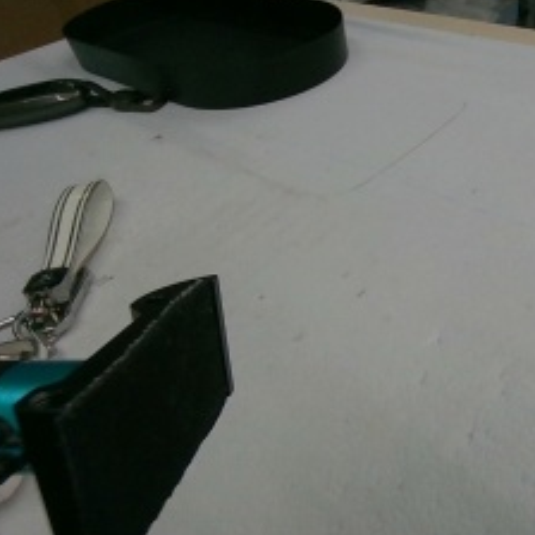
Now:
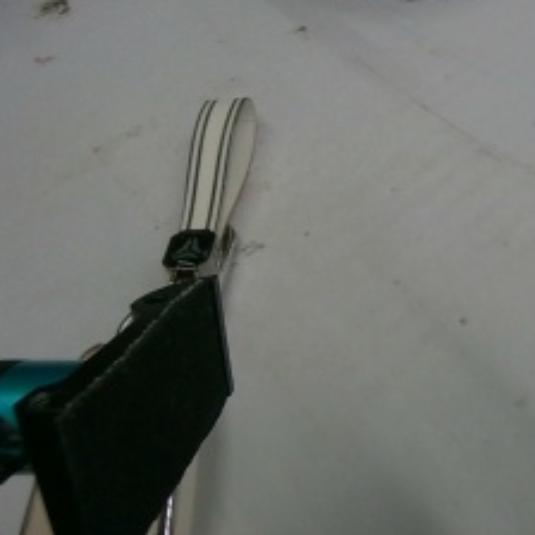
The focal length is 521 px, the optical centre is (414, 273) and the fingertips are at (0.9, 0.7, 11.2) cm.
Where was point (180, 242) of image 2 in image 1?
[37, 277]
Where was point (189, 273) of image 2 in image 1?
[45, 296]
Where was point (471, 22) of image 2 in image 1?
[288, 115]
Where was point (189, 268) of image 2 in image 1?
[45, 292]
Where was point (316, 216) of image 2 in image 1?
[157, 252]
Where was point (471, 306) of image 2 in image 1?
[268, 287]
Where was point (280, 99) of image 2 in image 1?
[135, 184]
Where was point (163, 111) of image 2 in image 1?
[39, 205]
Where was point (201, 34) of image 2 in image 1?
[75, 151]
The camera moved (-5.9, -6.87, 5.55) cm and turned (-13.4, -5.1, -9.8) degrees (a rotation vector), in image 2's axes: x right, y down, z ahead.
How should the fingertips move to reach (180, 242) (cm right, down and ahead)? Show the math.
Match in image 1: (37, 277)
Lens distortion: small
Without the rotation = (37, 277) rotated by (13.4, 5.1, 9.8) degrees = (105, 97)
Shift in y = 97 - 242 = -145 px
Pixels from centre = 97 - 273 = -176 px
Depth = (focal length · move down - pixels from centre · move ahead) / shift = (521 · (-6.87) - (-176) · 5.55) / (-145) = (-3579.27 - (-976.8)) / (-145) = -2602.47 / (-145) = 17.9 cm
Right of the camera = (x - centre x) · depth / focal length = (180 - 414) · 17.9 / 521 = -8.0 cm
Down from the camera = (y - centre y) · depth / focal length = (242 - 273) · 17.9 / 521 = -1.1 cm
From the fingertips = (right, down, depth) - fingertips = (-8.0, -1.1, 17.9) - (0.9, 0.7, 11.2) = (-8.9, -1.8, 6.7) cm
Between the fingers? no
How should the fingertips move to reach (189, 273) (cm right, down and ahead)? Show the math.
Match in image 1: (45, 296)
Lens distortion: small
Without the rotation = (45, 296) rotated by (13.4, 5.1, 9.8) degrees = (112, 117)
Shift in y = 117 - 273 = -156 px
Pixels from centre = 117 - 273 = -156 px
Depth = (focal length · move down - pixels from centre · move ahead) / shift = (521 · (-6.87) - (-156) · 5.55) / (-156) = (-3579.27 - (-865.8)) / (-156) = -2713.47 / (-156) = 17.4 cm
Right of the camera = (x - centre x) · depth / focal length = (189 - 414) · 17.4 / 521 = -7.5 cm
Down from the camera = (y - centre y) · depth / focal length = (273 - 273) · 17.4 / 521 = 0.0 cm
From the fingertips = (right, down, depth) - fingertips = (-7.5, 0.0, 17.4) - (0.9, 0.7, 11.2) = (-8.4, -0.7, 6.2) cm
Between the fingers? no
